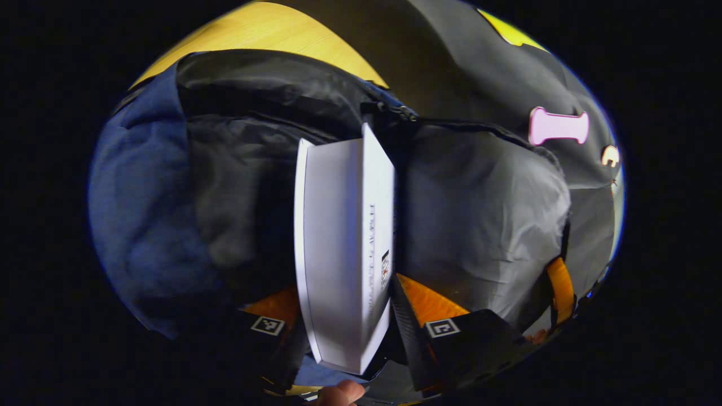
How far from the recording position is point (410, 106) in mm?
409

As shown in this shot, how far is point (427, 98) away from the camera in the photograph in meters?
0.35

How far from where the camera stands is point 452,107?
35.3 cm

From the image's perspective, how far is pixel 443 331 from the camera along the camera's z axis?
52mm

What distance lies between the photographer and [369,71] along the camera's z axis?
276 millimetres
